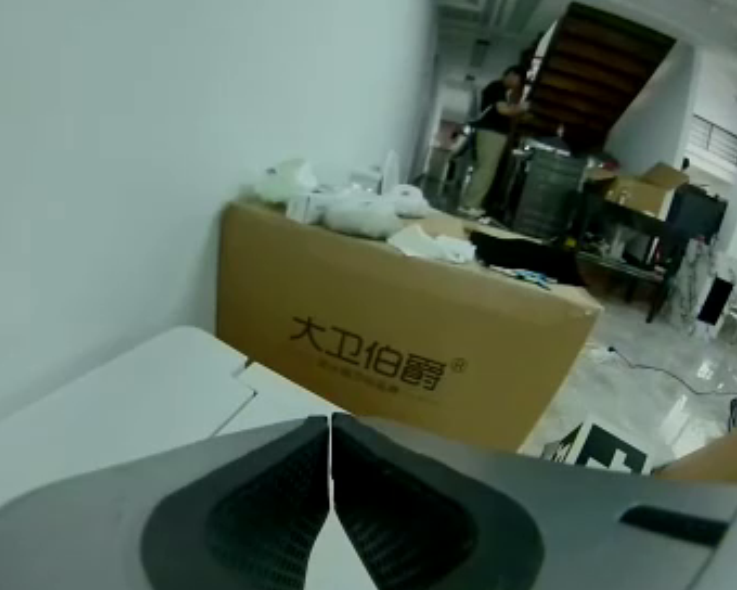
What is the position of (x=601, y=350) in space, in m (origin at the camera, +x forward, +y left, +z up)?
(1.801, -1.381, -0.351)

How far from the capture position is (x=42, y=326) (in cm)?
32.2

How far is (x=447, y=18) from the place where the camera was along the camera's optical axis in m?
3.148

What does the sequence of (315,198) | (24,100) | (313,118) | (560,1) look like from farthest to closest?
(560,1) → (313,118) → (315,198) → (24,100)

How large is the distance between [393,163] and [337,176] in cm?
24.9

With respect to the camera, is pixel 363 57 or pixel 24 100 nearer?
pixel 24 100

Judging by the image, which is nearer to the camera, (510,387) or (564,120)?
(510,387)

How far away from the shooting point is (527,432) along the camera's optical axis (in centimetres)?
70.8

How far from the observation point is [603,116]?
329.2 centimetres

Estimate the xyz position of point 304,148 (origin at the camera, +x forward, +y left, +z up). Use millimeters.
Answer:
(965, 196, 467)

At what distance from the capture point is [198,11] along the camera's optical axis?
0.378 meters

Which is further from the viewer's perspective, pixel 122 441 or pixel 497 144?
pixel 497 144

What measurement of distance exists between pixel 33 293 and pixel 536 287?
0.799 m

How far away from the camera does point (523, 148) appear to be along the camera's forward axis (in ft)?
10.190

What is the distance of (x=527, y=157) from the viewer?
2986 mm

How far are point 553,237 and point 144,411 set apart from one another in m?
3.558

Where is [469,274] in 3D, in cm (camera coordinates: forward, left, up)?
(58.9, -18.2, 3.5)

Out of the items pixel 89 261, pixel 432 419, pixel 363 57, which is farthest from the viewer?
pixel 363 57

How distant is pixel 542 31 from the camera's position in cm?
301.3

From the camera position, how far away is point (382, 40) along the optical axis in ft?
4.560

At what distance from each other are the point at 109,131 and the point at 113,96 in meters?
0.050

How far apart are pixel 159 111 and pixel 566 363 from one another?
864 millimetres

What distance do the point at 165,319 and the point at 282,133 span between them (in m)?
0.570
